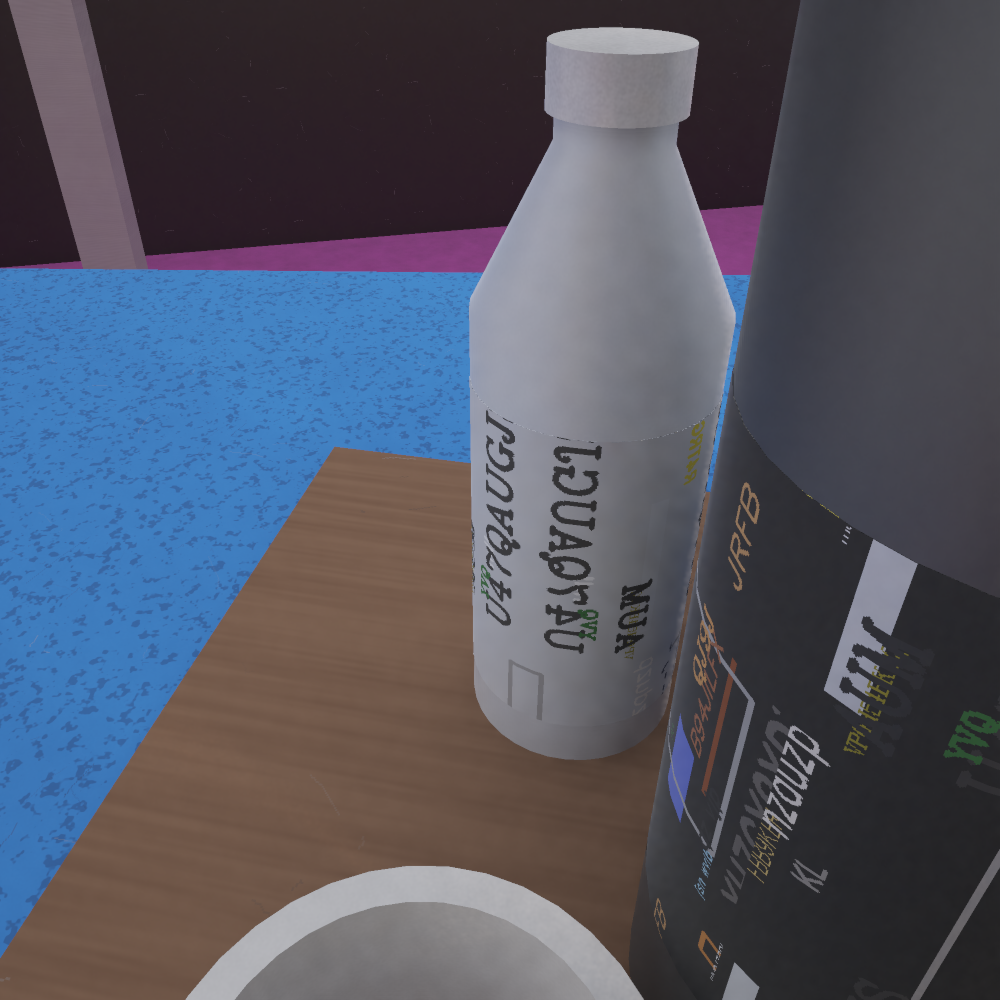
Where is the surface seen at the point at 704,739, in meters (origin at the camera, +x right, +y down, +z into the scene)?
(0.033, 0.038, 0.142)

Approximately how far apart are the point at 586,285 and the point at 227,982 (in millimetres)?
150

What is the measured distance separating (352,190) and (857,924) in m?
2.835

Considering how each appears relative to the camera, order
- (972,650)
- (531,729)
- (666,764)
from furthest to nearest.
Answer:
(531,729) > (666,764) > (972,650)

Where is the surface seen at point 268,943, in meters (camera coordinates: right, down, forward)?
(-0.044, 0.084, 0.169)

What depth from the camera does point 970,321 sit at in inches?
3.17

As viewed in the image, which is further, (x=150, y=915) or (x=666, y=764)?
(x=150, y=915)

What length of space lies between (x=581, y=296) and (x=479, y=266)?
2.540 meters

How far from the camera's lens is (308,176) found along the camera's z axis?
2.672 m

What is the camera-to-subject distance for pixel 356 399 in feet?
1.420

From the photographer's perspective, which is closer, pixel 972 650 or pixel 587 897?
pixel 972 650

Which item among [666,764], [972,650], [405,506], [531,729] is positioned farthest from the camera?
[405,506]

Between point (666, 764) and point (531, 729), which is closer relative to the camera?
point (666, 764)

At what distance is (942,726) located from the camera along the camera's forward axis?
0.102m

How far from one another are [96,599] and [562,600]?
18.5cm

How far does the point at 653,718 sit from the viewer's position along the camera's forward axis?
0.872 feet

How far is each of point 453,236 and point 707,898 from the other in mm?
2840

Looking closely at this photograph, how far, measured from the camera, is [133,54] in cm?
237.9

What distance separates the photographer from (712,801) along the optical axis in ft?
0.472

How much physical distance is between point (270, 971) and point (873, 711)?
0.124 metres

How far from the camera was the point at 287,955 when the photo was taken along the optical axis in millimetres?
169

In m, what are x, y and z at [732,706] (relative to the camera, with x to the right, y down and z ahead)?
(0.034, 0.030, 0.131)

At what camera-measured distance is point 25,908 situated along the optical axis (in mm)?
225
